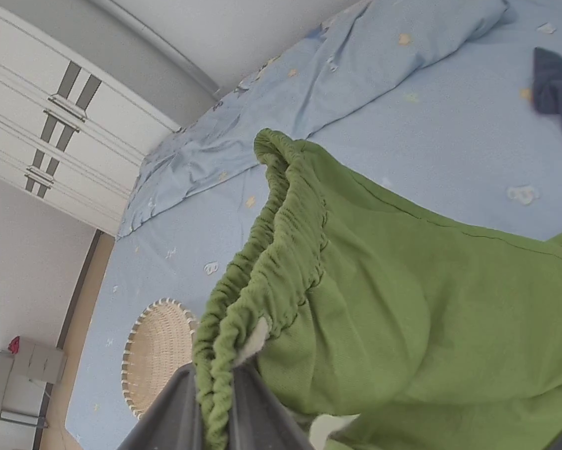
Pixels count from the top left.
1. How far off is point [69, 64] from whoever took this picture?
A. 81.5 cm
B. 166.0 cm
A
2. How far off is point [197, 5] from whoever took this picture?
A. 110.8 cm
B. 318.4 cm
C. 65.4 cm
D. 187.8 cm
A
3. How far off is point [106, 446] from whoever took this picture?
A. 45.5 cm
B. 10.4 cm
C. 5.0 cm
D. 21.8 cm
A
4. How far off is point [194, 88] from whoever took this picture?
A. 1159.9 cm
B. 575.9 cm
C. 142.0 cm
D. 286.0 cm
C
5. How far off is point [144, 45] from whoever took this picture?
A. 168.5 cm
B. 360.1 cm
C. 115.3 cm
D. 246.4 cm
C
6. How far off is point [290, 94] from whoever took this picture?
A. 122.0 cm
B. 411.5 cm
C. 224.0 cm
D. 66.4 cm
D
